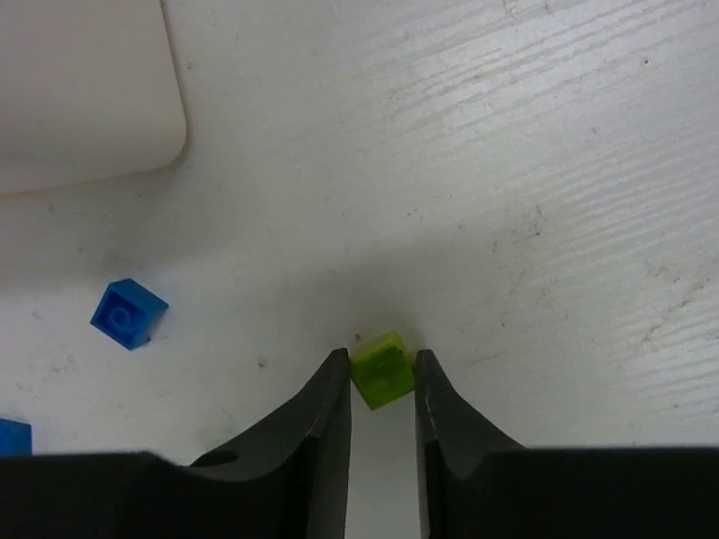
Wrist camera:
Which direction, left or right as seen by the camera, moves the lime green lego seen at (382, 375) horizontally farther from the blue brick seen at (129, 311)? right
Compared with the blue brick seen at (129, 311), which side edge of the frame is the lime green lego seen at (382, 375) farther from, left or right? left
